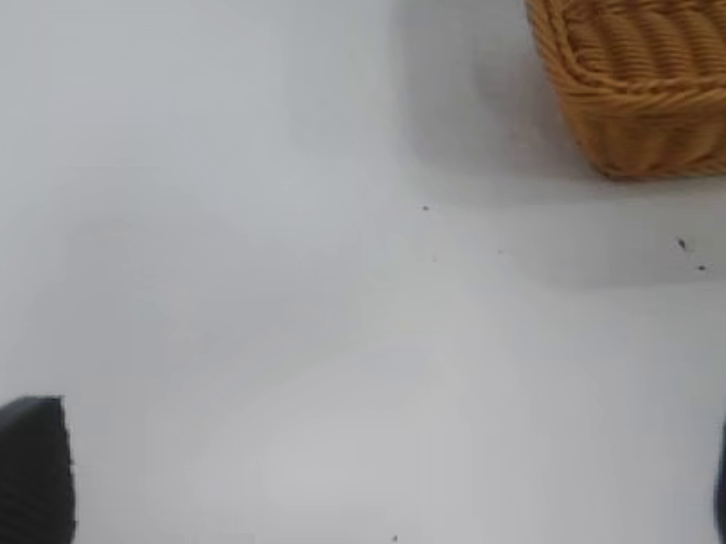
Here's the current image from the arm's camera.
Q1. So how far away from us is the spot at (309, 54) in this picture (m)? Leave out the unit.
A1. 0.513

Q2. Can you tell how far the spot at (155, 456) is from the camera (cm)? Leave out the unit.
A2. 36.7

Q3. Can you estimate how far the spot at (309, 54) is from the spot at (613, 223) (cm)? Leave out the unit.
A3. 19.6

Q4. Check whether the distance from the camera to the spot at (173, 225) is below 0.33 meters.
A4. no

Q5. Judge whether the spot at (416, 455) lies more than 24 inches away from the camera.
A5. no

